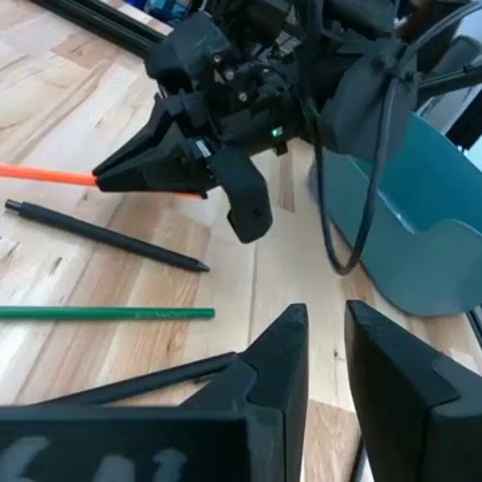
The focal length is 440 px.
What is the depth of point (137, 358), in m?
0.262
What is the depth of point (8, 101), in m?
0.378
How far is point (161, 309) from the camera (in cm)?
29.1
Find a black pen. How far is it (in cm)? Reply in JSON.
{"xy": [31, 212], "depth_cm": 29.3}
